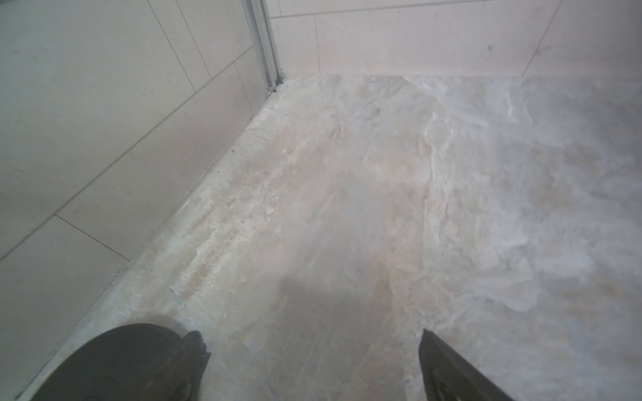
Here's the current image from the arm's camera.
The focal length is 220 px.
sensor-to-spot at pixel (378,134) distance = 26.1 centimeters
closer one (the spot at pixel (548,144), the spot at pixel (168,184)) = the spot at pixel (548,144)
straight-line distance the spot at pixel (572,344) to the spot at pixel (548,144) = 17.5 centimeters
